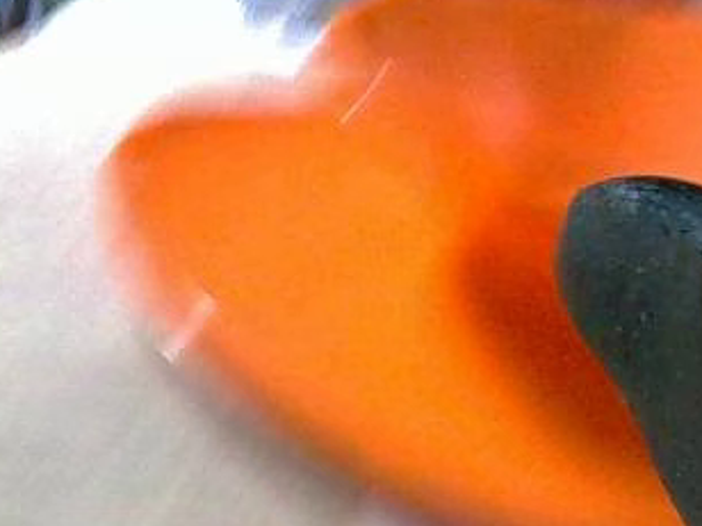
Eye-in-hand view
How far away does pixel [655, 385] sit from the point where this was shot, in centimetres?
9.4
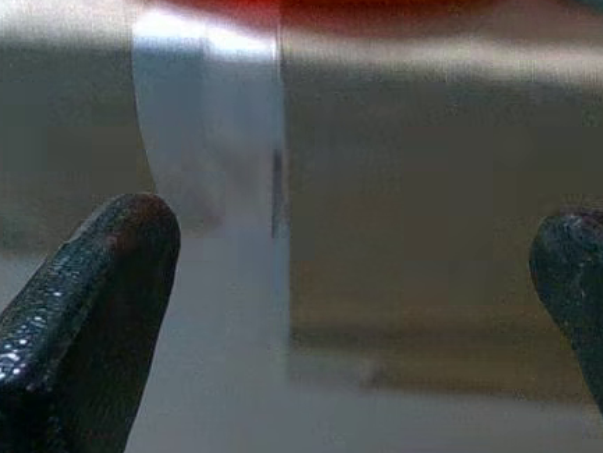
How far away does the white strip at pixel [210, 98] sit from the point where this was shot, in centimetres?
18.0
